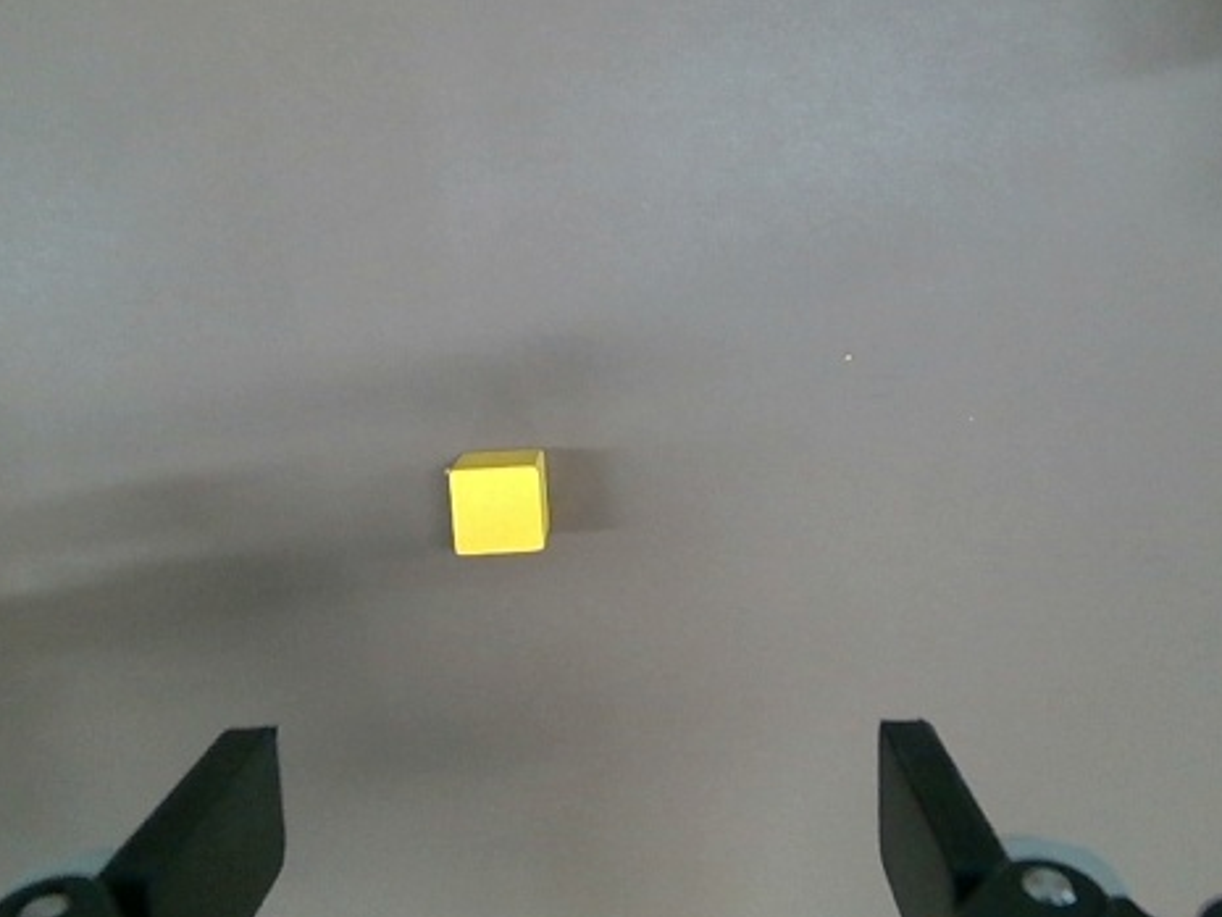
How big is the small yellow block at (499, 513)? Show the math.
True span ≈ 5.5 cm
Edges: (496, 453), (502, 553)
Span in the image = √((502 - 496)² + (553 - 453)²) = 100 px
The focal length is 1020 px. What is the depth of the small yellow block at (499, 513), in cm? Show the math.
Depth = focal length · true span / span in the image = 1020 · 5.5 / 100 = 56.1 cm
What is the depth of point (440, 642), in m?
0.627
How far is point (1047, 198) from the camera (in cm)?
57.8
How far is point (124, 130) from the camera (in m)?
0.582
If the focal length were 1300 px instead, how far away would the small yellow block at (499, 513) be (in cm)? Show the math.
Depth = focal length · true span / span in the image = 1300 · 5.5 / 100 = 71.5 cm
